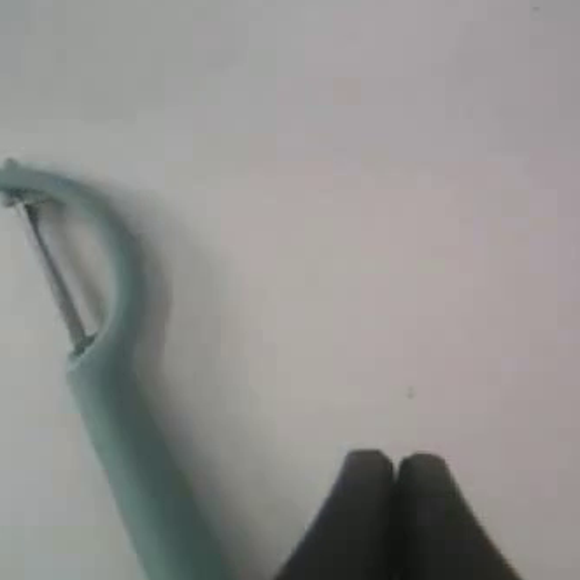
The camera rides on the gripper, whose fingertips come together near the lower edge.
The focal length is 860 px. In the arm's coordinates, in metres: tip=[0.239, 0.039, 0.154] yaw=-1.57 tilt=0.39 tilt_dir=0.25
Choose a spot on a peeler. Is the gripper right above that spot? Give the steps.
Peeler: at (118, 409)
Where the gripper would land: (428, 443)
Gap right in the picture ≈ -0.093 m
Gap up in the picture ≈ 0.008 m
Picture right, in the arm's axes = (cos(yaw), sin(yaw)) = (cos(-1.57), sin(-1.57)) = (0.001, -1.000)
Picture up, in the arm's axes = (-sin(yaw), cos(yaw)) = (1.000, 0.001)
Move = gap right * picture right + gap up * picture up = -0.093 * (0.001, -1.000) + 0.008 * (1.000, 0.001) = (0.008, 0.093) m
New position = tip + move = (0.239, 0.039) + (0.008, 0.093) = (0.247, 0.132) m
Distance to move = sqrt(0.008^2 + 0.093^2) = 0.093 m
Lined up (within 0.02 m)? 0.093 >= 0.02, so no
